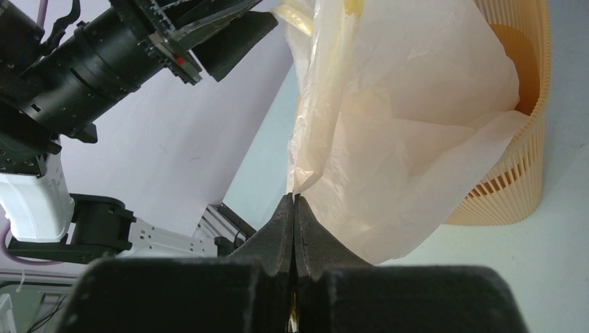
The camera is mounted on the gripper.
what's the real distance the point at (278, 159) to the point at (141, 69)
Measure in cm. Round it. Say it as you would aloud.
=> Sixty centimetres
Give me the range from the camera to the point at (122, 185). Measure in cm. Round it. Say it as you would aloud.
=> Seventy-nine centimetres
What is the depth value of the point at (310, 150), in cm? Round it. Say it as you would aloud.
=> Fourteen centimetres
